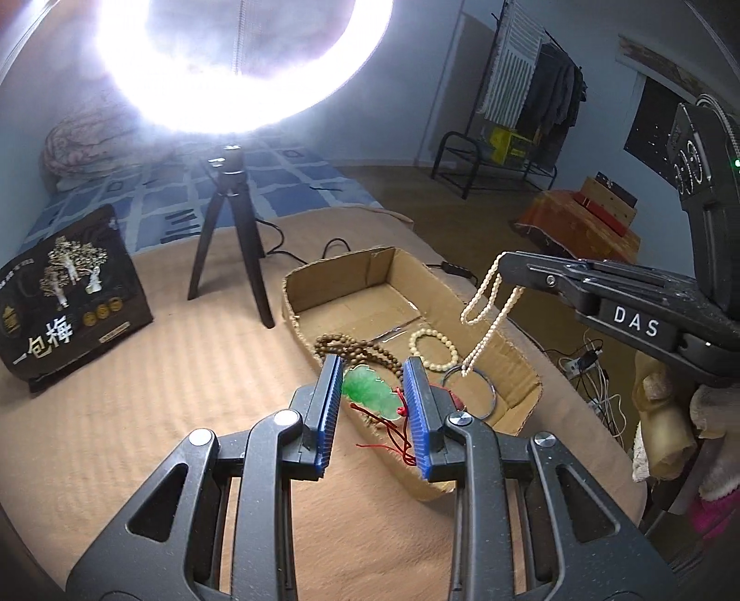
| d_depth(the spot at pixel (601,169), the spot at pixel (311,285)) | 1533 mm |
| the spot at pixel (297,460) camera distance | 66 mm |
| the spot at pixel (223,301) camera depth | 328 mm |
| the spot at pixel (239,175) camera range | 247 mm |
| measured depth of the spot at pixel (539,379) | 245 mm |
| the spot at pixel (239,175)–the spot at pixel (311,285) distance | 147 mm |
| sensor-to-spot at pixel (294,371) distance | 281 mm |
